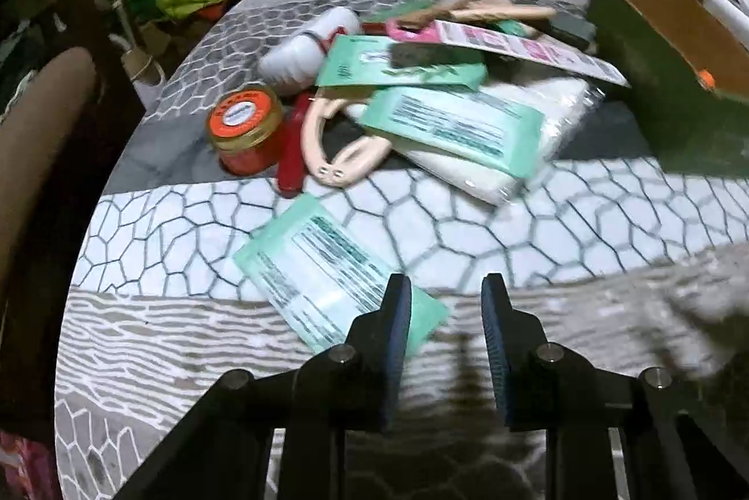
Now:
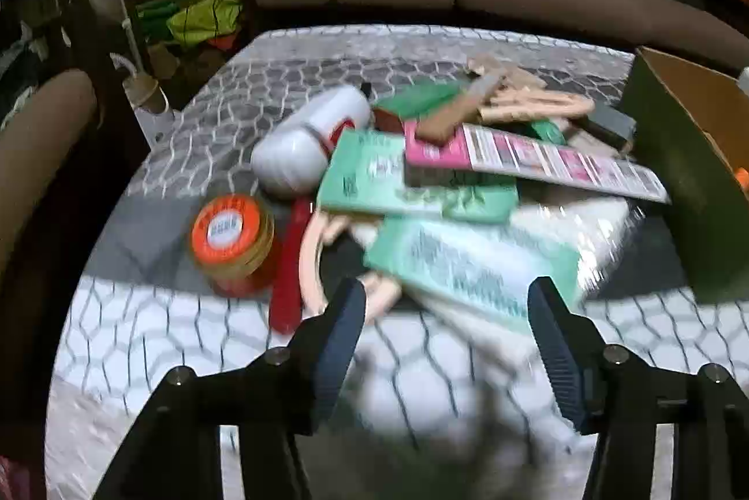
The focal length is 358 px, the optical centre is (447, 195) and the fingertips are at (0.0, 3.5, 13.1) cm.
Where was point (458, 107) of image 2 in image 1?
[432, 8]
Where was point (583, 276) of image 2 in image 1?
[547, 132]
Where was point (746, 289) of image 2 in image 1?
[710, 161]
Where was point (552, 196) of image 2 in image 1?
[517, 78]
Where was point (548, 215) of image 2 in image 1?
[514, 88]
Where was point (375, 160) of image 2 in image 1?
[365, 52]
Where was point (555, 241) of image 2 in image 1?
[520, 104]
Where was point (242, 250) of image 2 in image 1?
[255, 123]
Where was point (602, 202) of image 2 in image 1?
[562, 80]
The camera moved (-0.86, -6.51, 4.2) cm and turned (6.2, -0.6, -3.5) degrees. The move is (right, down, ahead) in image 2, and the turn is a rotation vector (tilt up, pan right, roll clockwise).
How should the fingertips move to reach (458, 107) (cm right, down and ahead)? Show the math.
Match in image 1: (432, 8)
Lens distortion: too large to triangulate
Depth by eye: about 24.6 cm
Right of the camera: about 0.8 cm
Down from the camera: about -6.2 cm
From the fingertips = (right, down, depth) - fingertips = (0.8, -6.2, 24.6) - (0.0, 3.5, 13.1) = (0.8, -9.7, 11.5) cm
Between the fingers? no
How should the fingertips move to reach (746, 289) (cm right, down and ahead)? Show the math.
Match in image 1: (710, 161)
Lens distortion: too large to triangulate
Depth by eye: about 19.8 cm
Right of the camera: about 23.2 cm
Down from the camera: about 7.3 cm
From the fingertips = (right, down, depth) - fingertips = (23.2, 7.3, 19.8) - (0.0, 3.5, 13.1) = (23.2, 3.8, 6.7) cm
Between the fingers? no
